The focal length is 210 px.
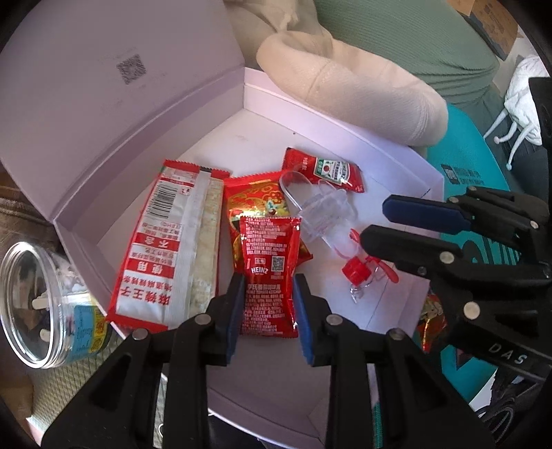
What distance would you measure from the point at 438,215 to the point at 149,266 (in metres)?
0.162

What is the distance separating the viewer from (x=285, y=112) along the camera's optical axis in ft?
0.642

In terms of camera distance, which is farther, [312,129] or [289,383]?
[312,129]

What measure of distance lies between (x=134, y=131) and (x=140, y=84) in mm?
36

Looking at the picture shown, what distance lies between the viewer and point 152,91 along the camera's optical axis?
11.7cm

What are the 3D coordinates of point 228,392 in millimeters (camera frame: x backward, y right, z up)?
(-89, -23, -95)

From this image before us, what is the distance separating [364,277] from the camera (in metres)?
0.135

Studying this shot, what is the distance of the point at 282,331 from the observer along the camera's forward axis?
11.0 centimetres

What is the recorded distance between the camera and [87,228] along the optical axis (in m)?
0.119

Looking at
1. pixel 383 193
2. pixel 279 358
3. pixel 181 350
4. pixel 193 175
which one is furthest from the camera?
pixel 383 193

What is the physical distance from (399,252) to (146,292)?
0.123 metres

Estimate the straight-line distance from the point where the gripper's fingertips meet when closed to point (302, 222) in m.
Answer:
0.048

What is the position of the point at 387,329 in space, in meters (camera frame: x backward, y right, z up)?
(-0.131, 0.092, -0.084)

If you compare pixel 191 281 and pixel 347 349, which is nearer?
pixel 347 349

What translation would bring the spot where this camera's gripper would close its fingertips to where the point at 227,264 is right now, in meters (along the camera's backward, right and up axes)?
(-0.014, -0.029, 0.006)

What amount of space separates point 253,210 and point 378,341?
107 millimetres

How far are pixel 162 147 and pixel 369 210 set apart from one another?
0.189m

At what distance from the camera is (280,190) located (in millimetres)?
149

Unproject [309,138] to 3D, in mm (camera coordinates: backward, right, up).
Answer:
(-204, 41, 86)

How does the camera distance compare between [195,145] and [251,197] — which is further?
[195,145]

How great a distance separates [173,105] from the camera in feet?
0.449

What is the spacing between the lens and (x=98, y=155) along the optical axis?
10.4cm

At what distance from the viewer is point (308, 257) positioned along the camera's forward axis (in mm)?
140

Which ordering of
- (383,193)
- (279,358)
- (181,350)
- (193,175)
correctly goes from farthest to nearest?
(383,193)
(193,175)
(279,358)
(181,350)

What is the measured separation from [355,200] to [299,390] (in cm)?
16.2

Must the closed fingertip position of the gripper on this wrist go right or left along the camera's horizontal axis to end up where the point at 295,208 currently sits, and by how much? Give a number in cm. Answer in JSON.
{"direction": "right", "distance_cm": 2.1}

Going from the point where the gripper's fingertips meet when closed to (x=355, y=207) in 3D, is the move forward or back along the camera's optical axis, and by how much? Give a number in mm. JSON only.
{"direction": "forward", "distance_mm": 45}
